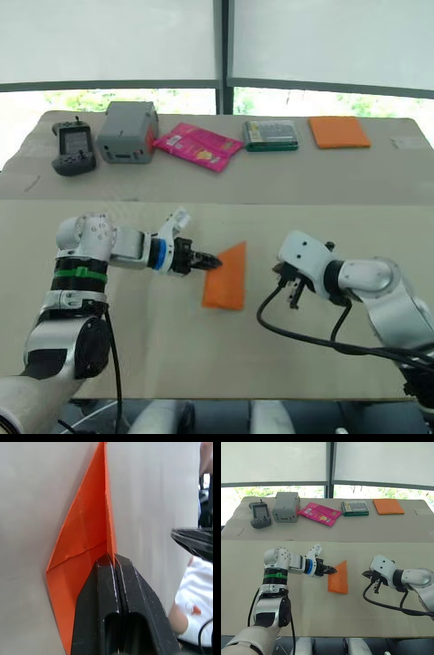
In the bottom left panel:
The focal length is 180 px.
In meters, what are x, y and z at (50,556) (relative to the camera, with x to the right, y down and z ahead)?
(-0.032, 0.005, 0.101)

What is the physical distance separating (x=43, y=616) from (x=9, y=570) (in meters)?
0.034

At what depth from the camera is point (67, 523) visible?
0.356ft

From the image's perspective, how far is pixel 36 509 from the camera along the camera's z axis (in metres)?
0.092

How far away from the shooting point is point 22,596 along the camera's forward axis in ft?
0.292

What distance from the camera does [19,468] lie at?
0.277ft

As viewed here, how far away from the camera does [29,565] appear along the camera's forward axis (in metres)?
0.091

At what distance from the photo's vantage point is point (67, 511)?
0.108 meters

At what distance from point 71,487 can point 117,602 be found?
0.078 m

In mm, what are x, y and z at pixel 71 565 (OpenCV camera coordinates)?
(-22, 10, 113)

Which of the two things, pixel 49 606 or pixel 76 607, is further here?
pixel 49 606

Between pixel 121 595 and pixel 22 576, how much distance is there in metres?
0.053

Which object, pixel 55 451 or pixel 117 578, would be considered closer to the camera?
pixel 117 578

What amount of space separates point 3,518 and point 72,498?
45mm

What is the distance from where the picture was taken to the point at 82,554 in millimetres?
119

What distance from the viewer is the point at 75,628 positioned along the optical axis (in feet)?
0.185

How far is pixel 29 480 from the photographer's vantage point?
0.089 m

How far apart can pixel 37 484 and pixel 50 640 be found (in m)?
0.089

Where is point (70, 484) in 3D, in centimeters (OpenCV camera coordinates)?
(-2.2, -3.9, 11.0)

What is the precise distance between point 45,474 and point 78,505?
26 mm
